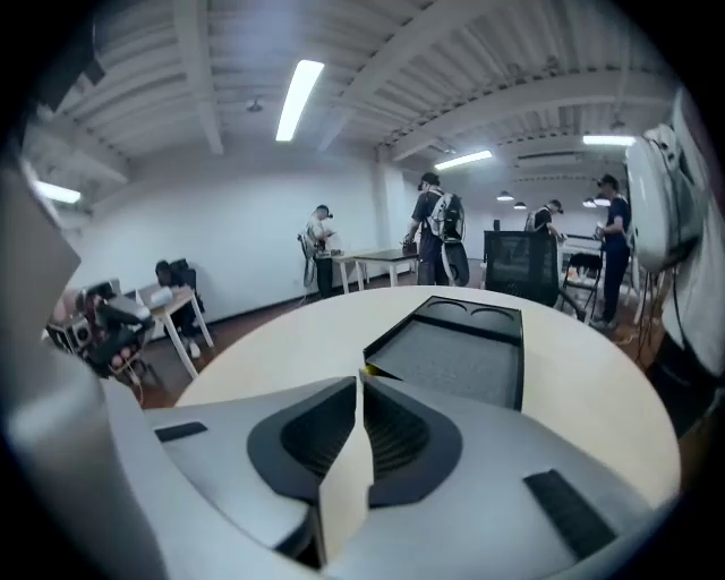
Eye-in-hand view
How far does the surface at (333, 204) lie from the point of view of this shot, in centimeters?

278.0 cm

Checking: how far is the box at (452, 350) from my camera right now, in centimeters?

22.9 cm

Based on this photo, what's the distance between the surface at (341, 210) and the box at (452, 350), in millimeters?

3067 mm

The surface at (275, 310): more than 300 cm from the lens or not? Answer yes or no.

no

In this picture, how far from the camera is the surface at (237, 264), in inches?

87.6 in

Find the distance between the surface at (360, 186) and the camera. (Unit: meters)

2.959 m

